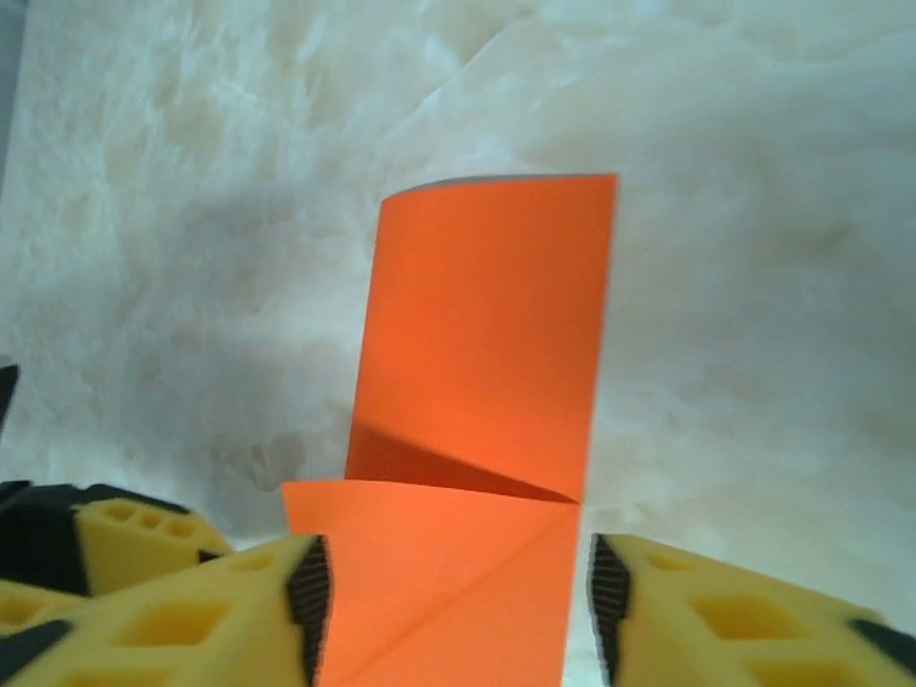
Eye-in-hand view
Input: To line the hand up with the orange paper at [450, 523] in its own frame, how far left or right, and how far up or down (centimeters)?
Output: Left: 0.3 cm, down: 6.3 cm
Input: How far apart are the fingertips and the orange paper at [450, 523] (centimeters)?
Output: Roughly 9.9 cm
